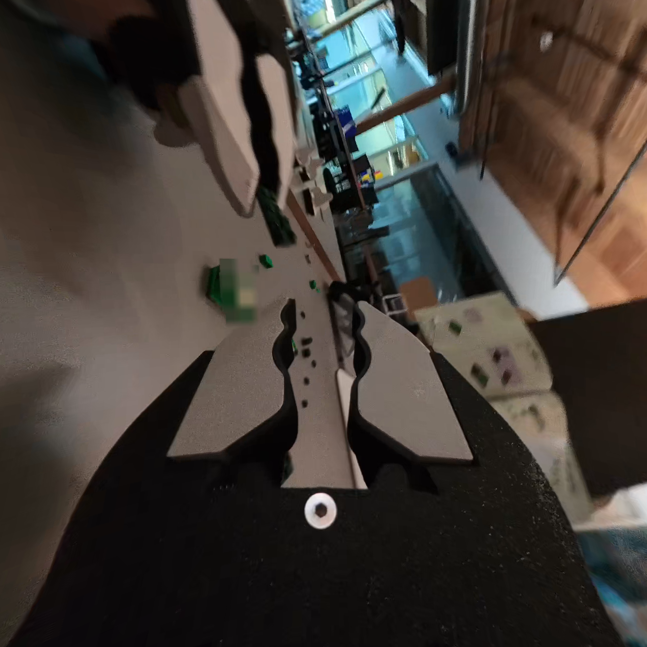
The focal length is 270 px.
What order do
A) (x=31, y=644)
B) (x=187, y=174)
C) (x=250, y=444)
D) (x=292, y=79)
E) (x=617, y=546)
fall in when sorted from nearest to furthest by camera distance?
(x=31, y=644), (x=250, y=444), (x=292, y=79), (x=187, y=174), (x=617, y=546)

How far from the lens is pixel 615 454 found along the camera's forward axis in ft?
1.39

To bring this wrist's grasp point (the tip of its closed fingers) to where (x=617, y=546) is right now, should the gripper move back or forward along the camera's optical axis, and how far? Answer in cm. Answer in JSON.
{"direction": "forward", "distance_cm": 255.7}

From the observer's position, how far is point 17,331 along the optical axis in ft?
0.34

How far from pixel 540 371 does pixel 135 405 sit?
55.3 cm

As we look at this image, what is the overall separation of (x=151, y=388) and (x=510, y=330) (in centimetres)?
53.9

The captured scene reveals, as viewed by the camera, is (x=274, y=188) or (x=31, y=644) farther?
(x=274, y=188)

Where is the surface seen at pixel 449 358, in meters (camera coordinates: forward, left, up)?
(0.460, -0.213, -0.060)

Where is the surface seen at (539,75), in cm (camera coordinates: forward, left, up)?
(351.5, -279.5, 320.5)

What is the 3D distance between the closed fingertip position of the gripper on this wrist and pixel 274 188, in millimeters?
71

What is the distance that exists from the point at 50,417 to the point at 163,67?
5.89 inches

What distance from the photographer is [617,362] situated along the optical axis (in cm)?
46.2

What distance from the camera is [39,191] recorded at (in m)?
0.12

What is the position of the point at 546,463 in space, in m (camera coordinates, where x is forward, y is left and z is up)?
(0.415, -0.341, -0.214)

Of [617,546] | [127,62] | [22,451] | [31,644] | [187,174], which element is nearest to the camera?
[31,644]

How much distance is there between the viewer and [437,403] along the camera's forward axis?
7.5cm

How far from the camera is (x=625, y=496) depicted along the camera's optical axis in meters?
2.74

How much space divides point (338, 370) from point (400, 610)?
46.9 centimetres

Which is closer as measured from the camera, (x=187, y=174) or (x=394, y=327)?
(x=394, y=327)

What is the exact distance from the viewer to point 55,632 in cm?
3.9

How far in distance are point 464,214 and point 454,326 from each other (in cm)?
512.3

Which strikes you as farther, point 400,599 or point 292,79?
point 292,79

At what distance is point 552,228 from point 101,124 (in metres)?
5.25

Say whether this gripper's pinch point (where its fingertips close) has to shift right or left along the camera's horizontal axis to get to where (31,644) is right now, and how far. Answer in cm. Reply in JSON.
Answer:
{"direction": "left", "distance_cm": 4.2}

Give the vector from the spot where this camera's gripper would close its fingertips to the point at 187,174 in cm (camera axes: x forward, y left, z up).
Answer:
(9.3, 11.8, 12.0)

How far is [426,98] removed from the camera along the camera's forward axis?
437.5 centimetres

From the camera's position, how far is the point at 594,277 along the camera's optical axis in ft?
11.30
